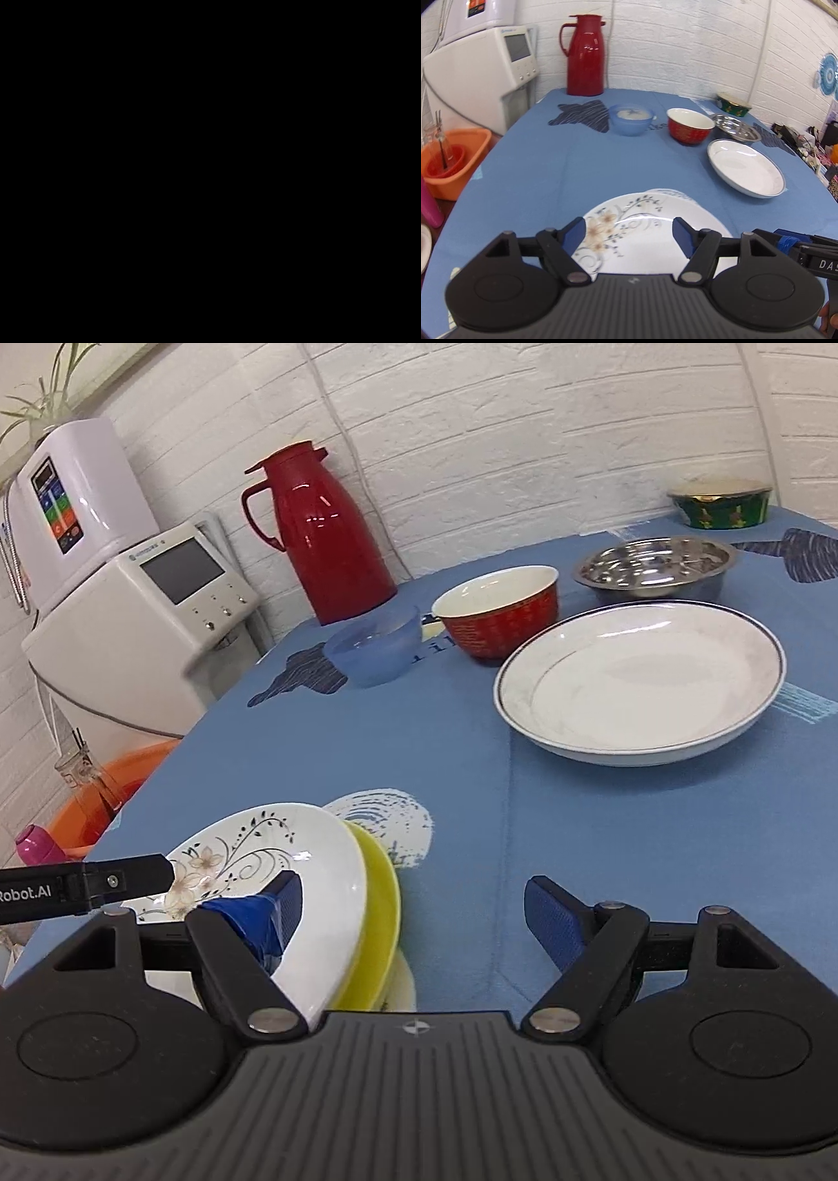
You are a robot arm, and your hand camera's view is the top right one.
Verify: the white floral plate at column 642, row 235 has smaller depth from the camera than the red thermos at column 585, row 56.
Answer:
yep
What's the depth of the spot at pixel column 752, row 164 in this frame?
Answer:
36.9 centimetres
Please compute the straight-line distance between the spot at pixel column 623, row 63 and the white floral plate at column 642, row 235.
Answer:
66.7 centimetres
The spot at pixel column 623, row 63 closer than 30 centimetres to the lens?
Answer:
nope
